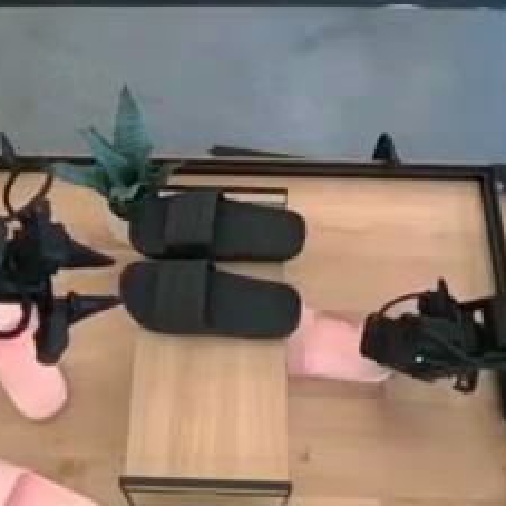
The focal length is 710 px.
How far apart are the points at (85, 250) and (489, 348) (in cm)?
47.8
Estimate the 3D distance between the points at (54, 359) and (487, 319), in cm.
49.7
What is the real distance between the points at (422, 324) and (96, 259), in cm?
38.6
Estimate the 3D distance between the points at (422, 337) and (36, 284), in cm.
44.6
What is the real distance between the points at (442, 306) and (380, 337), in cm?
10.2
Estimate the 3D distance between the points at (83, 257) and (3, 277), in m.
0.11
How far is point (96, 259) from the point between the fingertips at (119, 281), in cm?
3.5
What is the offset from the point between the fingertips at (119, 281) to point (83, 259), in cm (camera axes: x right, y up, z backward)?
-3.9, 2.5, 0.6
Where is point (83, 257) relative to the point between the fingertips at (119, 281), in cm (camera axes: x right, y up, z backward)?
-3.9, 2.7, 1.0
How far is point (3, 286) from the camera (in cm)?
71.3
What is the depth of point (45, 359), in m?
0.72
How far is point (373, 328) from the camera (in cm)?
95.4
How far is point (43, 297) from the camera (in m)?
0.74
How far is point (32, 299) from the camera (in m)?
0.74
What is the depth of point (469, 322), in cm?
84.9
